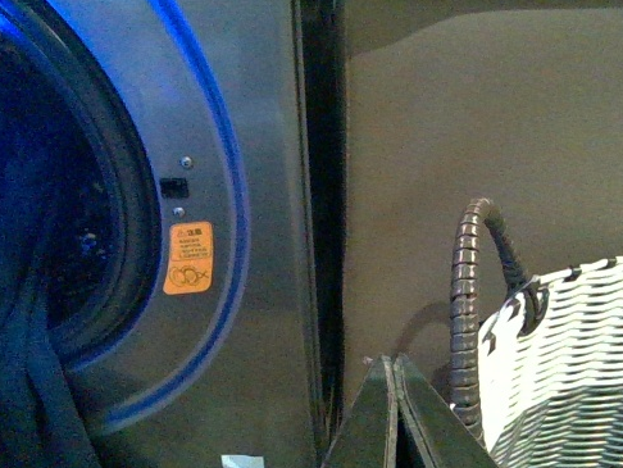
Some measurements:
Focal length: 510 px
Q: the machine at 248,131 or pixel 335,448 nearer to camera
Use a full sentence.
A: In this photo, of the machine at 248,131 and pixel 335,448, the one closer to the camera is pixel 335,448.
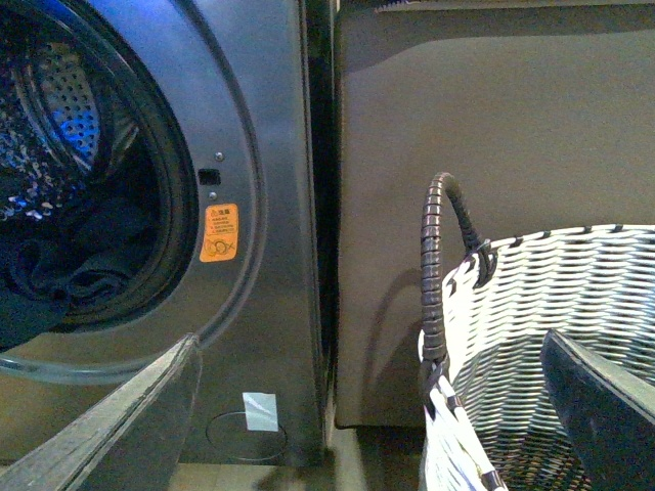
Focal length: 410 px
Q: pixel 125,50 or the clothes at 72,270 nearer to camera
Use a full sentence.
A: In this photo, of pixel 125,50 and the clothes at 72,270, the one closer to the camera is pixel 125,50.
